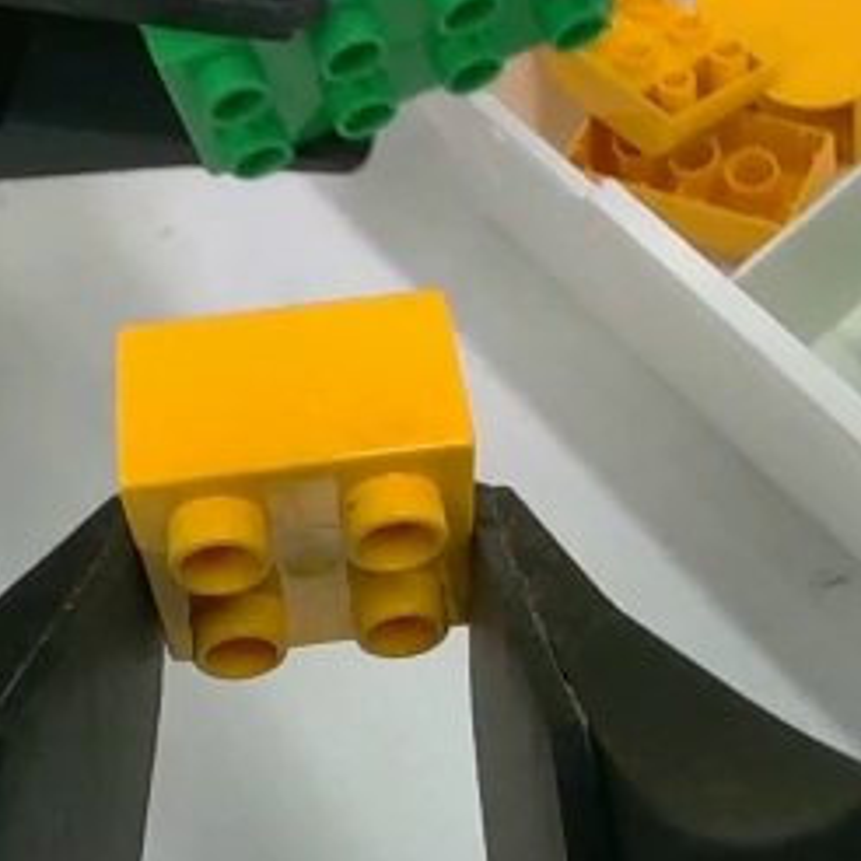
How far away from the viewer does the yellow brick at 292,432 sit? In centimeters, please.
12.5
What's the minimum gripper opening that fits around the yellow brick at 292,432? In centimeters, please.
3.2
